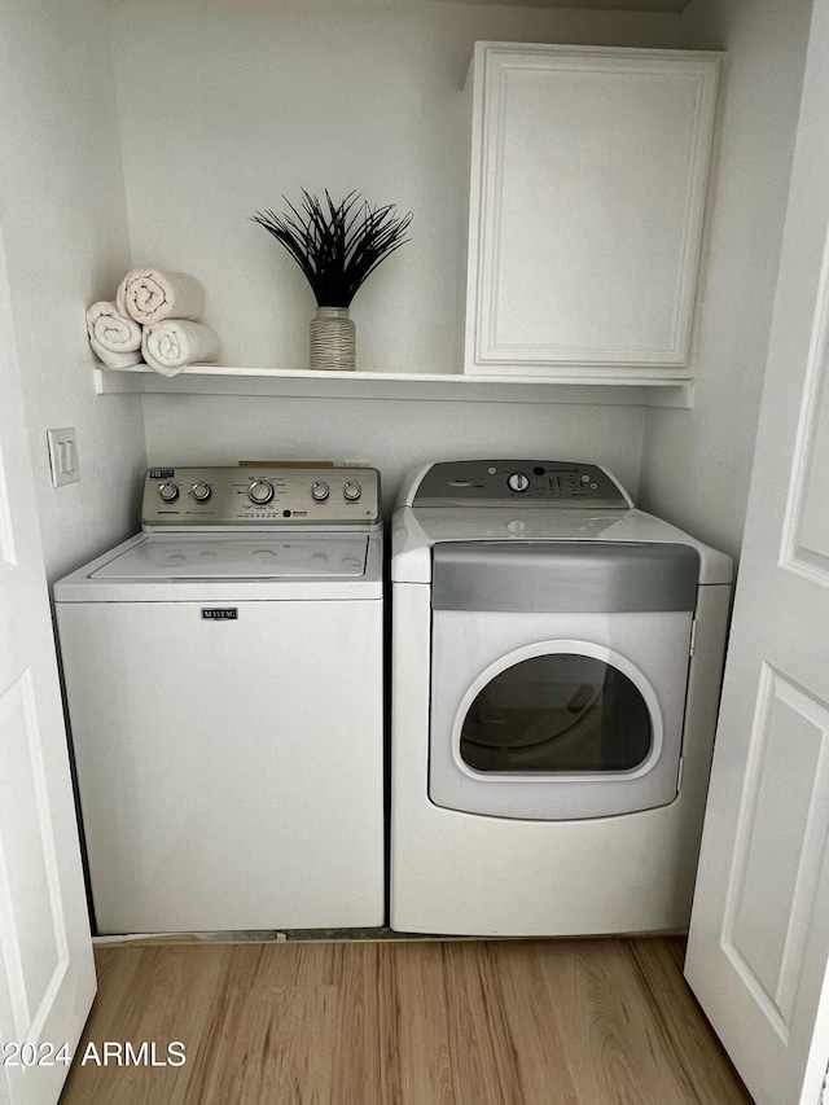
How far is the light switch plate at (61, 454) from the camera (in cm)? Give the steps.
Endpoints: (60, 428), (66, 486)
Physical size ≈ 12.8 cm
Size in pixels = √((66 − 60)² + (486 − 428)²) = 58 px
Focal length ≈ 700 px
Distance from the camera = focal length × physical size / size in pixels = 700 × 12.8 / 58 = 154.5 cm
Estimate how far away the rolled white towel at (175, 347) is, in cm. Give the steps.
Endpoints: (141, 347), (220, 347)
Physical size ≈ 18.6 cm
Size in pixels = 220 − 141 = 79 px
Distance from the camera = focal length × physical size / size in pixels = 700 × 18.6 / 79 = 164.8 cm
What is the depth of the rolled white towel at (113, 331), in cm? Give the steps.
Endpoints: (113, 302), (113, 369)
Physical size ≈ 15.8 cm
Size in pixels = 369 − 302 = 67 px
Distance from the camera = focal length × physical size / size in pixels = 700 × 15.8 / 67 = 165.1 cm
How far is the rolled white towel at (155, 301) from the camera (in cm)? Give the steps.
Endpoints: (115, 297), (205, 297)
Physical size ≈ 21.1 cm
Size in pixels = 205 − 115 = 90 px
Distance from the camera = focal length × physical size / size in pixels = 700 × 21.1 / 90 = 164.1 cm
